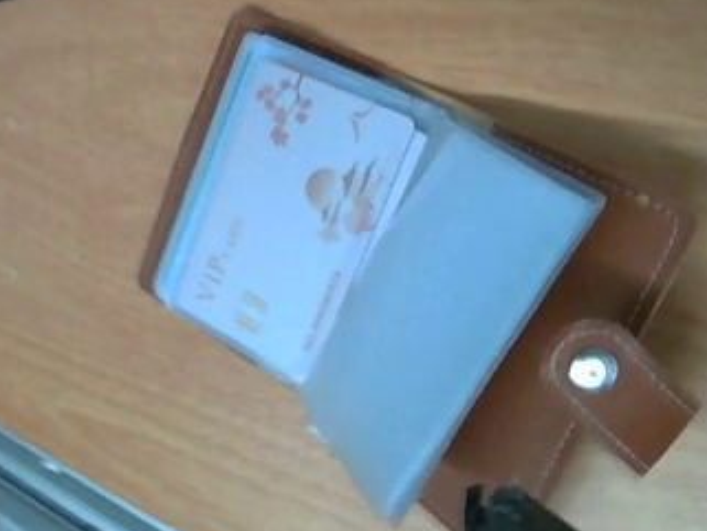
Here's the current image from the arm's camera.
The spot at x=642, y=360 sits 19.6 cm from the camera.
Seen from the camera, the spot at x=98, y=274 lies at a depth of 32.0 cm.
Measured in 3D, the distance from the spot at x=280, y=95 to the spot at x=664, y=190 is 10.9 cm.
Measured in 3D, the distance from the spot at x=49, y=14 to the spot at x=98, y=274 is 10.5 cm.
